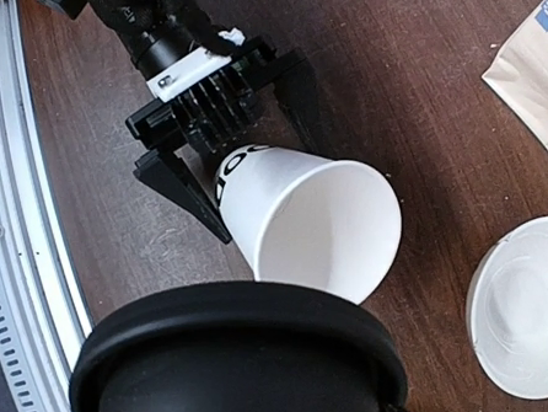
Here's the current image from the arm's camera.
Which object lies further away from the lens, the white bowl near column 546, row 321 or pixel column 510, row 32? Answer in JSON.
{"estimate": "pixel column 510, row 32"}
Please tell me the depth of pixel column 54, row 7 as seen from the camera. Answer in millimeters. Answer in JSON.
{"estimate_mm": 242}
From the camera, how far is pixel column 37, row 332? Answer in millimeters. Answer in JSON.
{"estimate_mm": 332}
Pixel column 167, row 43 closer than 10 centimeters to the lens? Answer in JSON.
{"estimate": false}
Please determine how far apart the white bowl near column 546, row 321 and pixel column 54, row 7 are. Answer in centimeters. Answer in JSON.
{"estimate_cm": 42.2}
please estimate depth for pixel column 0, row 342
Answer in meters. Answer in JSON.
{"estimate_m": 0.339}
